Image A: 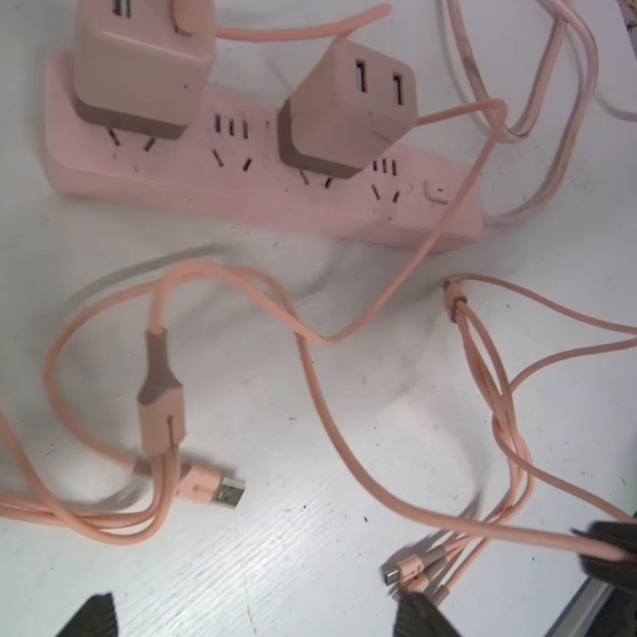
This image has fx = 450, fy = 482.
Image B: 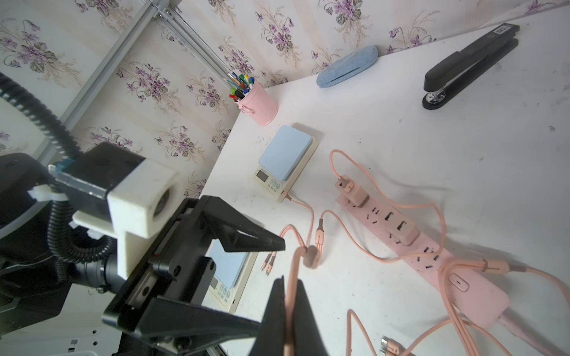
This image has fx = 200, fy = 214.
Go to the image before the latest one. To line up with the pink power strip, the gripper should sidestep left.
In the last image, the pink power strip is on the right.
